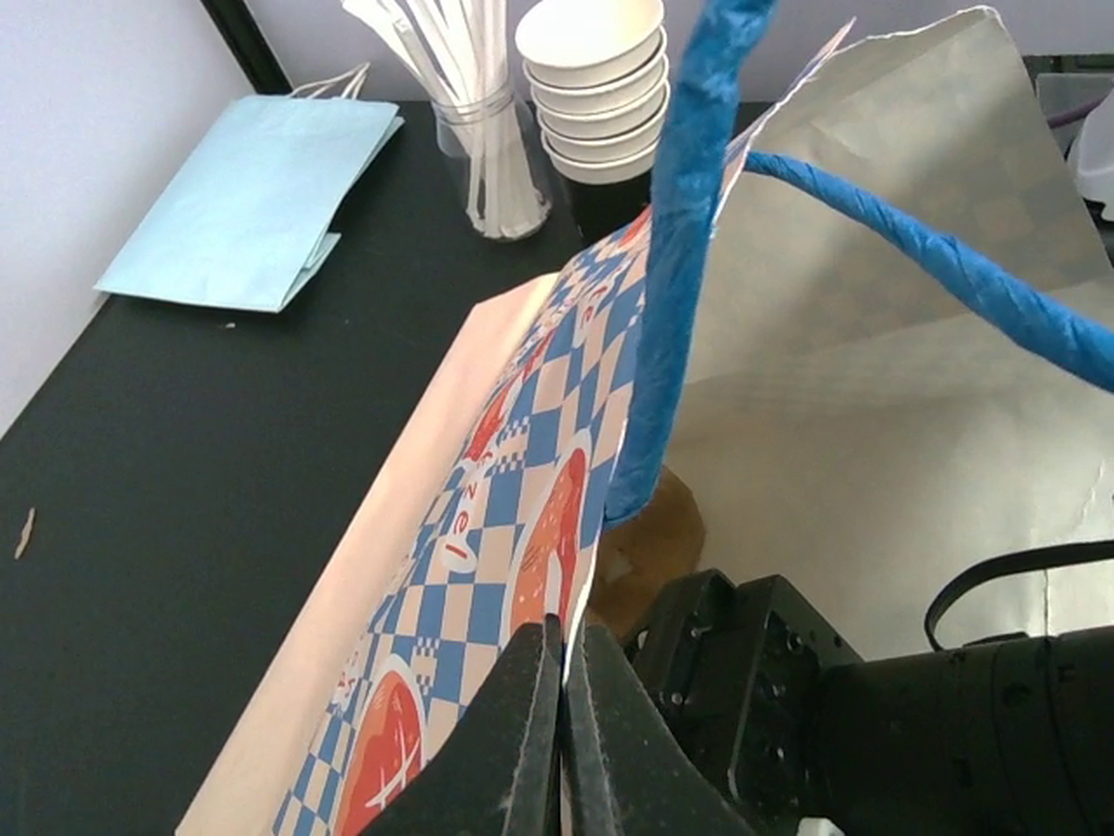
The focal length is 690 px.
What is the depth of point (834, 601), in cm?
35.0
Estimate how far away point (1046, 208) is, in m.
0.19
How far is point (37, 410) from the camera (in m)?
0.58
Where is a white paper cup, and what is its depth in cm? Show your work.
Location: (575, 42)
Edges: (516, 43), (658, 43)
Apparent span = 658 − 516 = 142 px
Actual span ≈ 8.4 cm
Depth = focal length × actual span ÷ apparent span = 690 × 8.4 ÷ 142 = 40.8 cm
